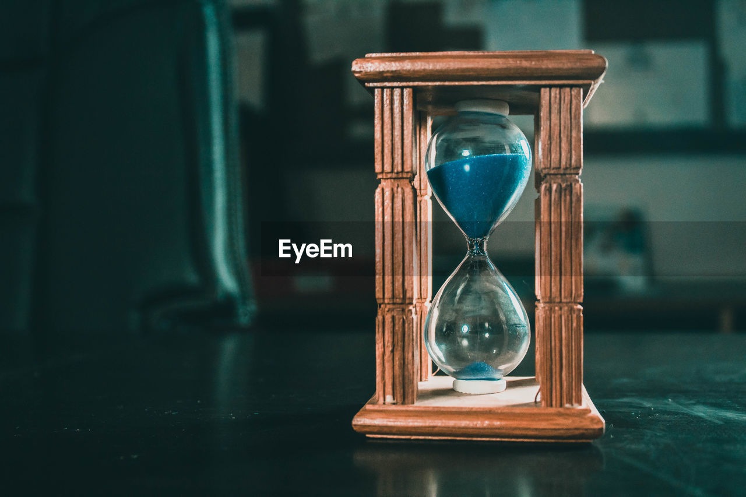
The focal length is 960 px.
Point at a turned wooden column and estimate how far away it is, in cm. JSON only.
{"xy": [559, 246], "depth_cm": 32.7}
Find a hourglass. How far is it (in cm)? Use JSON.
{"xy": [477, 205], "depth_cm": 35.3}
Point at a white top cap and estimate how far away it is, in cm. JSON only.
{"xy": [484, 106], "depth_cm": 35.4}
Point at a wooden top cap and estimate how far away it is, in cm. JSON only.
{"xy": [482, 74], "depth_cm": 32.6}
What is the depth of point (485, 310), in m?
0.36
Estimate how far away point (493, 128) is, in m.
0.35
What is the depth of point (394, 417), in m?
0.32
